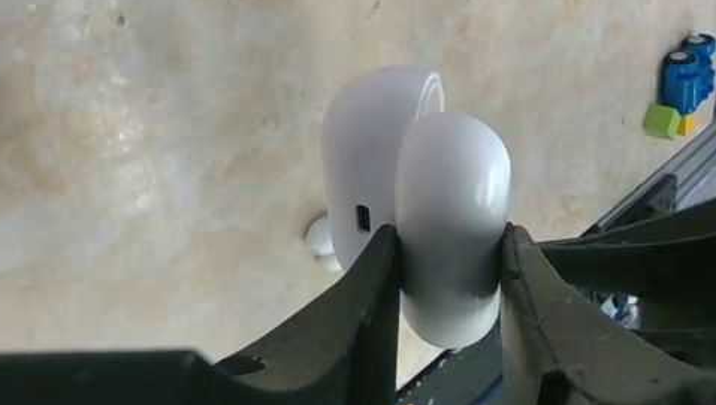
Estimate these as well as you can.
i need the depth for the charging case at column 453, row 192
0.125 m.
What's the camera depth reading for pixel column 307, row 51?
0.285 m.
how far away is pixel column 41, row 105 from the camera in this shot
0.218 m.
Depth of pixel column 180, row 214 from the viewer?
0.264 m.
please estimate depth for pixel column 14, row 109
0.213 m.
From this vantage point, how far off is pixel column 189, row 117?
0.255 m.
